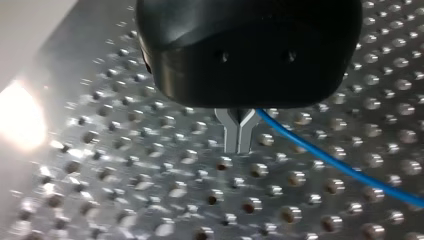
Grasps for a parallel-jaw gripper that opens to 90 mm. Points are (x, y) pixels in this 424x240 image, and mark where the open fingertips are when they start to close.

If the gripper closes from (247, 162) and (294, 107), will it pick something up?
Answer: Yes

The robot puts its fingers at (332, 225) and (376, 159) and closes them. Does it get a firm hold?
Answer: No

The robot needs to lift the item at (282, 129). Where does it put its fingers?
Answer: [[273, 158], [276, 114]]

